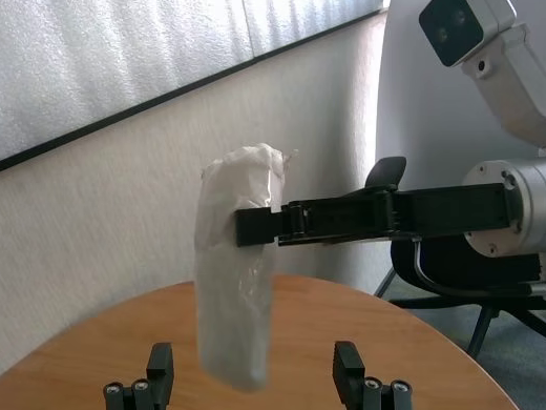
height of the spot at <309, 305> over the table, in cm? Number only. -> 0.0
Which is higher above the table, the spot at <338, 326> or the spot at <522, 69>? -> spot at <522, 69>
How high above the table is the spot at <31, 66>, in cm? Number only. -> 33.5
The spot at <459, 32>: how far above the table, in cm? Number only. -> 28.8
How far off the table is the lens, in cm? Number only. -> 32.8
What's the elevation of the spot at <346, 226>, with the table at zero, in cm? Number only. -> 22.8
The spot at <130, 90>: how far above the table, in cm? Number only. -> 27.2
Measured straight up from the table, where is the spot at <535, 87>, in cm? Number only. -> 25.2
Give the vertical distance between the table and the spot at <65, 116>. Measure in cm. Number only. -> 26.9
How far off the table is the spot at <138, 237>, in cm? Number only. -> 5.3
